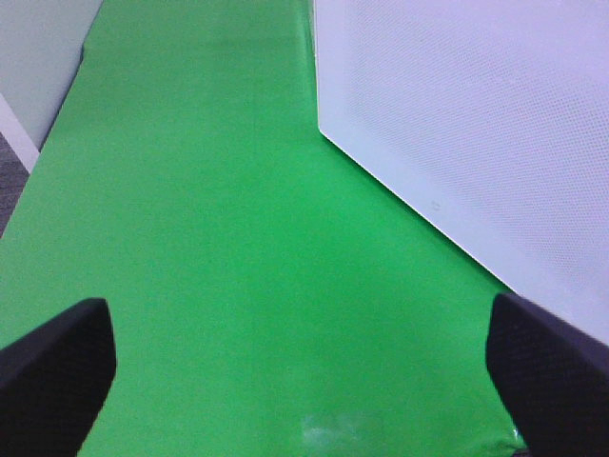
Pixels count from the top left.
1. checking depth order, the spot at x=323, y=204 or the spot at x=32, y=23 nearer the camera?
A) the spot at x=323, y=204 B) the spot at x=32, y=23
A
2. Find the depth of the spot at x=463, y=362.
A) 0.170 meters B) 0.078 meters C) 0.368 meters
C
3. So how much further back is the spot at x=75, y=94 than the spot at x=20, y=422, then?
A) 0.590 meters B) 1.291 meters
A
